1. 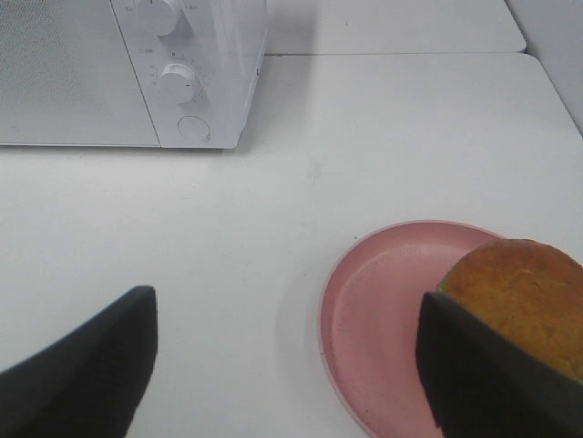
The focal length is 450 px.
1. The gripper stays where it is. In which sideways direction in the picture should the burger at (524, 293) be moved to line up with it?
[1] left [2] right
1
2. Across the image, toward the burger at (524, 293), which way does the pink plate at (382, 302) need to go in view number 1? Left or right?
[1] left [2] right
2
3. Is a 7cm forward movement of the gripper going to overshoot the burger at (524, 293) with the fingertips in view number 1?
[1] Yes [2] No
2
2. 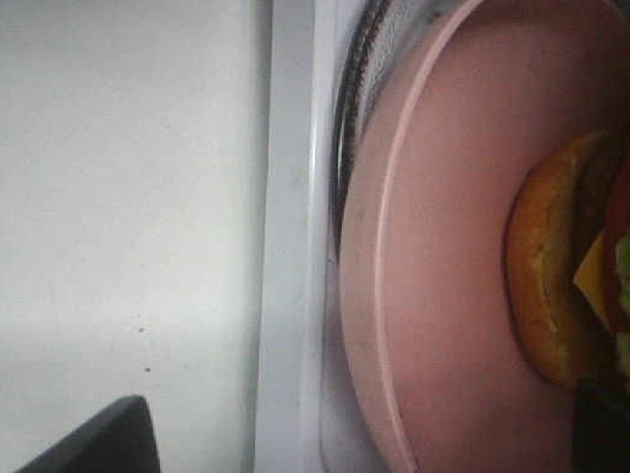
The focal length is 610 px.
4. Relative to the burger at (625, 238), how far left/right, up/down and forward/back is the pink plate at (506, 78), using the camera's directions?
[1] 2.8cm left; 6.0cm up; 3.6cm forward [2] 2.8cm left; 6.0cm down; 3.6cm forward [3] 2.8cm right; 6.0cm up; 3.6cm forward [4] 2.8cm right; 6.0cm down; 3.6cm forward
1
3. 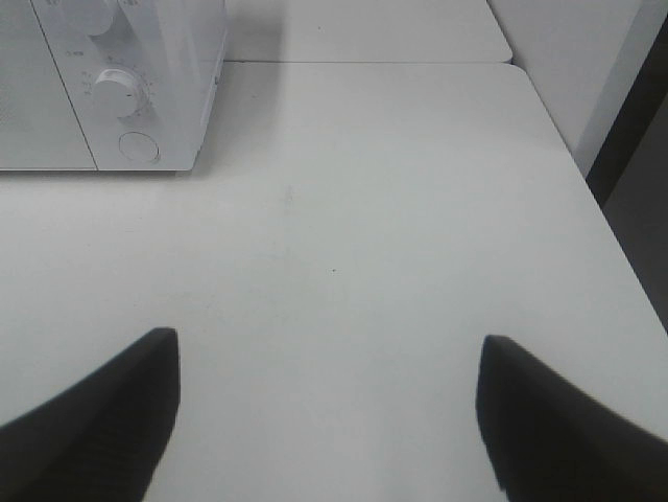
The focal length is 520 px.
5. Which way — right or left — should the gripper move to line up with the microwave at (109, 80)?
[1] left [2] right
1
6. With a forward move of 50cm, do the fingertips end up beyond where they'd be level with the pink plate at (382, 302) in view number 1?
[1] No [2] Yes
2
